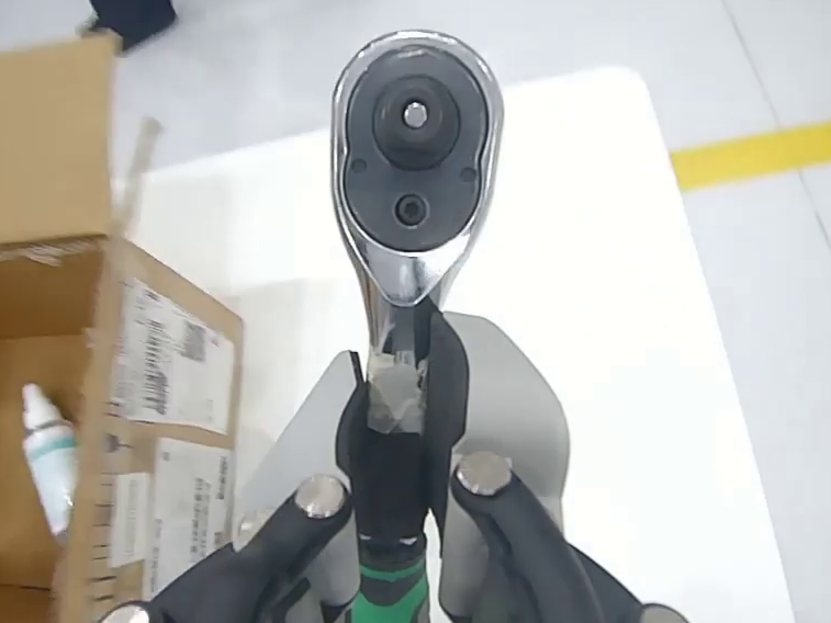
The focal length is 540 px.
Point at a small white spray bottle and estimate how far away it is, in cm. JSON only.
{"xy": [52, 456], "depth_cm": 40.8}
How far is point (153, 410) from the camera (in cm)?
32.4
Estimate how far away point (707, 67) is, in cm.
118.8
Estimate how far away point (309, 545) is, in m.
0.08
